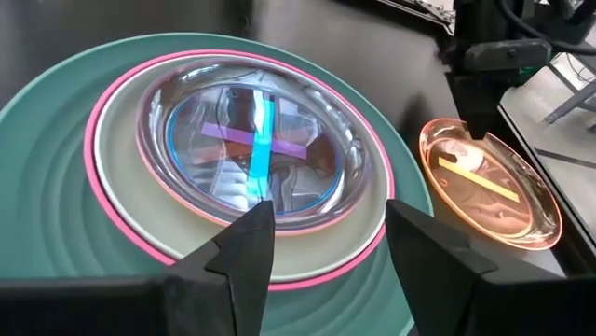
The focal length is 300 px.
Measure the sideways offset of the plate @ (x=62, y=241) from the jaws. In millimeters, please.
Roughly 118 millimeters left.
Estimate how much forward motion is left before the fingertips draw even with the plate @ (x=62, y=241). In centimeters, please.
Close to 2.0 centimeters.
